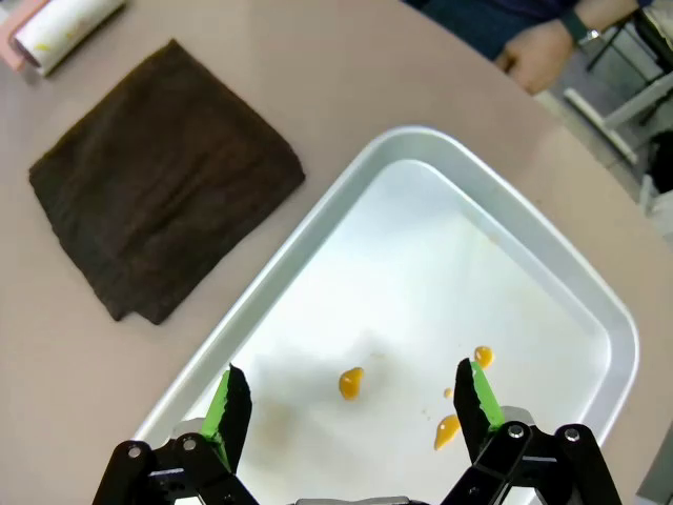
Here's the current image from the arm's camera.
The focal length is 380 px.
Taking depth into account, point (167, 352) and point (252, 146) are 15.1 cm apart.
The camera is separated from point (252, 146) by 25.4 cm.
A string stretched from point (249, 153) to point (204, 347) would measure 13.3 cm.
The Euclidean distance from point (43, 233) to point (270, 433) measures 22.3 cm.
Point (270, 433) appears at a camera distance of 23.1 cm.
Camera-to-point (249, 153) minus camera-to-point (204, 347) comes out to 4.5 cm.
